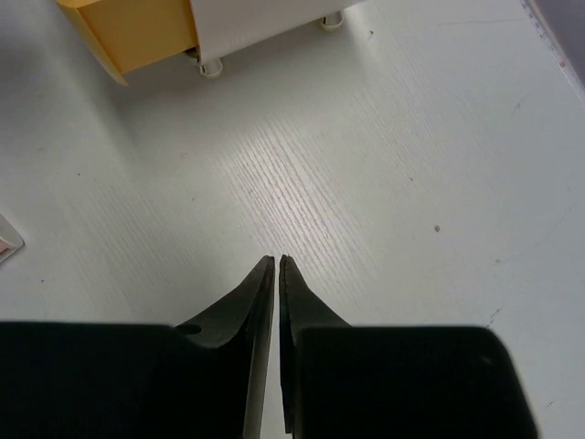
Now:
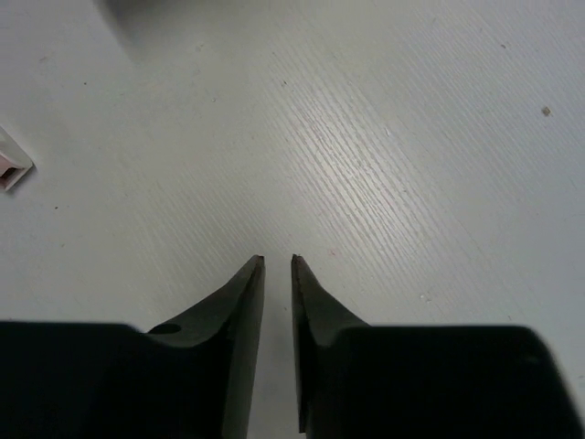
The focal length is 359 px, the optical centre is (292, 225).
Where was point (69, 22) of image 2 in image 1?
[68, 120]
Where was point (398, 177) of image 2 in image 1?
[333, 270]
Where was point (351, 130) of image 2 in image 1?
[301, 232]
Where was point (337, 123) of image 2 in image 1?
[290, 226]
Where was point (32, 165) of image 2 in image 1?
[23, 243]
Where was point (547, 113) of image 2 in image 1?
[438, 229]
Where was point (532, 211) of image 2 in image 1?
[425, 299]
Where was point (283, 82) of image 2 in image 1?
[250, 190]
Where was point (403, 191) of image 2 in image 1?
[337, 281]
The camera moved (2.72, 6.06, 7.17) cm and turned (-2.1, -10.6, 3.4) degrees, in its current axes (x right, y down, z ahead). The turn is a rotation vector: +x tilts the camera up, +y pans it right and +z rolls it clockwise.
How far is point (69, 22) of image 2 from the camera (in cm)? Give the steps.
Same point in image 1: (68, 120)
Lens distortion: small
With the camera's turn undone = (68, 120) rotated by (2.1, 10.6, -3.4) degrees = (144, 126)
Disparity in y = 126 - 22 = 104 px
Pixels from centre = 126 - 225 = -99 px
Depth = (focal length · move down - pixels from centre · move ahead) / disparity = (359 · 6.06 - (-99) · 7.17) / 104 = (2175.54 - (-709.83)) / 104 = 2885.37 / 104 = 27.7 cm
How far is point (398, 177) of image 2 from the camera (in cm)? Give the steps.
Same point in image 1: (333, 270)
Lens distortion: small
With the camera's turn undone = (333, 270) rotated by (2.1, 10.6, -3.4) degrees = (405, 254)
Disparity in y = 254 - 177 = 77 px
Pixels from centre = 254 - 225 = 29 px
Depth = (focal length · move down - pixels from centre · move ahead) / disparity = (359 · 6.06 - 29 · 7.17) / 77 = (2175.54 - 207.93) / 77 = 1967.61 / 77 = 25.6 cm
